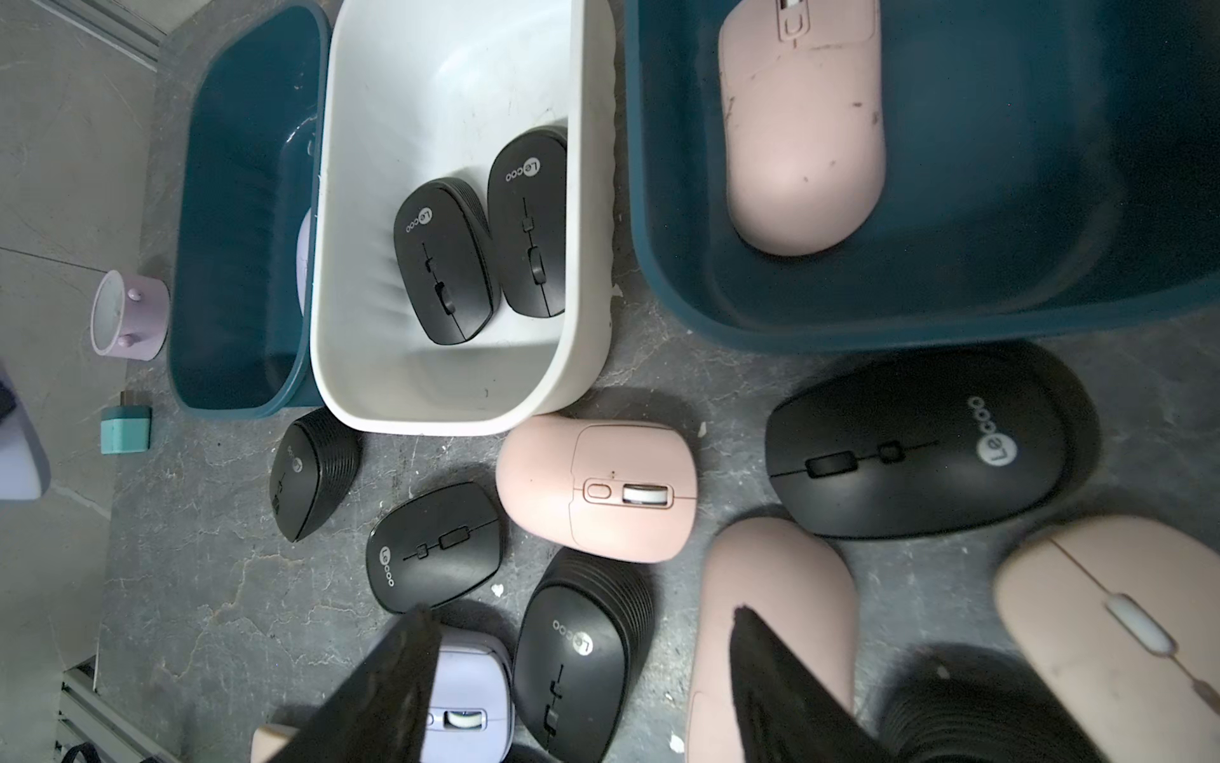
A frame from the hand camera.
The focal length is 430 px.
How long is the pink mouse at pixel x=595, y=483 from one end to the other?
9.9 centimeters
Between the pink mouse at pixel x=595, y=483 and the black mouse at pixel x=586, y=624, how far is it?
5.8 centimeters
What is the distance between the camera and the black mouse at pixel x=586, y=624?
18.8 centimeters
